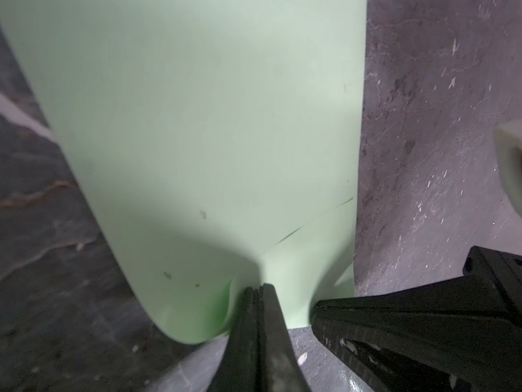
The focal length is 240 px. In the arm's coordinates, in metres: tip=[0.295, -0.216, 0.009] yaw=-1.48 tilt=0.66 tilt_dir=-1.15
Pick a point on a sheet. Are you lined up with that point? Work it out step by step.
Sheet: at (211, 106)
Where the gripper would land, going straight down: (251, 298)
Gap right in the picture ≈ -0.014 m
Gap up in the picture ≈ 0.070 m
Picture right, in the arm's axes = (cos(yaw), sin(yaw)) = (cos(-1.48), sin(-1.48)) = (0.091, -0.996)
Picture up, in the arm's axes = (-sin(yaw), cos(yaw)) = (0.996, 0.091)
Move = gap right × picture right + gap up × picture up = -0.014 × (0.091, -0.996) + 0.070 × (0.996, 0.091) = (0.068, 0.020) m
New position = tip + move = (0.295, -0.216) + (0.068, 0.020) = (0.363, -0.196) m
Length of the move = √(0.068² + 0.020²) = 0.071 m
Lined up (within 0.02 m)? 0.071 ≥ 0.02, so no
